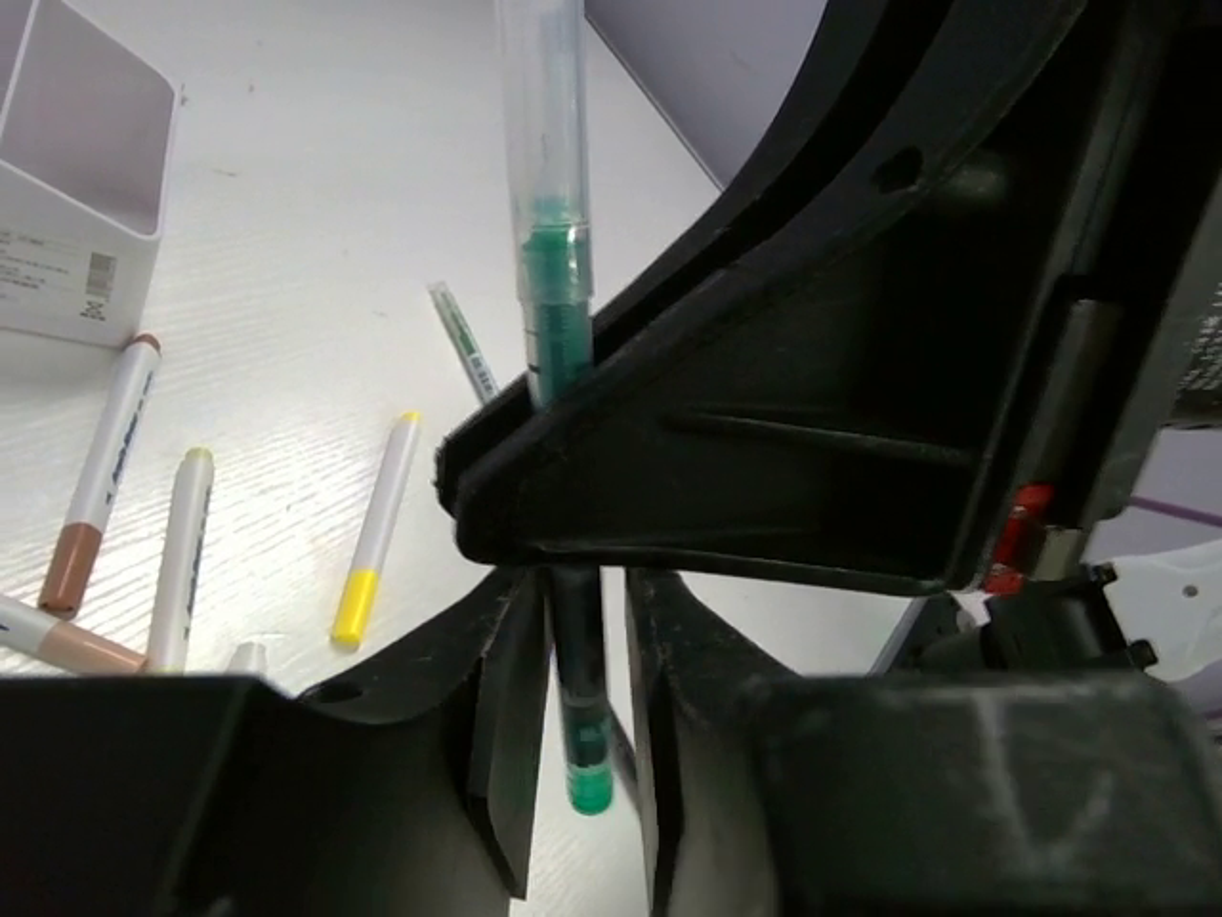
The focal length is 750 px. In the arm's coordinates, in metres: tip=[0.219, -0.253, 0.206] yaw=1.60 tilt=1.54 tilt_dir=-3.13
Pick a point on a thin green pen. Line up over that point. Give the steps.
Thin green pen: at (554, 172)
Spot straight below the gripper: (586, 550)
Offset right in the image ≈ -0.044 m
Offset up in the image ≈ 0.008 m
Image right, in the arm's axes = (cos(yaw), sin(yaw)) = (cos(1.60), sin(1.60)) = (-0.029, 1.000)
Image up, in the arm's axes = (-sin(yaw), cos(yaw)) = (-1.000, -0.029)
Move = offset right × image right + offset up × image up = -0.044 × (-0.029, 1.000) + 0.008 × (-1.000, -0.029) = (-0.007, -0.044) m
Goal = tip + move = (0.219, -0.253) + (-0.007, -0.044) = (0.212, -0.297) m
Distance to move = √((-0.007)² + (-0.044)²) = 0.045 m
Lined up before the move (within 0.02 m)? 0.045 ≥ 0.02, so no
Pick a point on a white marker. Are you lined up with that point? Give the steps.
White marker: at (79, 545)
Spot straight below the gripper: (586, 550)
Offset right in the image ≈ -0.103 m
Offset up in the image ≈ 0.062 m
Image right, in the arm's axes = (cos(yaw), sin(yaw)) = (cos(1.60), sin(1.60)) = (-0.029, 1.000)
Image up, in the arm's axes = (-sin(yaw), cos(yaw)) = (-1.000, -0.029)
Move = offset right × image right + offset up × image up = -0.103 × (-0.029, 1.000) + 0.062 × (-1.000, -0.029) = (-0.059, -0.105) m
Goal = tip + move = (0.219, -0.253) + (-0.059, -0.105) = (0.160, -0.358) m
Distance to move = √((-0.059)² + (-0.105)²) = 0.120 m
Lined up (within 0.02 m)? 0.120 ≥ 0.02, so no
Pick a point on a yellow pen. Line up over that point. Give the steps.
Yellow pen: at (350, 625)
Spot straight below the gripper: (586, 550)
Offset right in the image ≈ -0.002 m
Offset up in the image ≈ 0.058 m (measured parallel to the ground, though from here the point appears below the landing spot)
Image right, in the arm's axes = (cos(yaw), sin(yaw)) = (cos(1.60), sin(1.60)) = (-0.029, 1.000)
Image up, in the arm's axes = (-sin(yaw), cos(yaw)) = (-1.000, -0.029)
Move = offset right × image right + offset up × image up = -0.002 × (-0.029, 1.000) + 0.058 × (-1.000, -0.029) = (-0.058, -0.004) m
Goal = tip + move = (0.219, -0.253) + (-0.058, -0.004) = (0.161, -0.257) m
Distance to move = √((-0.058)² + (-0.004)²) = 0.058 m
Lined up before the move (within 0.02 m)? 0.058 ≥ 0.02, so no
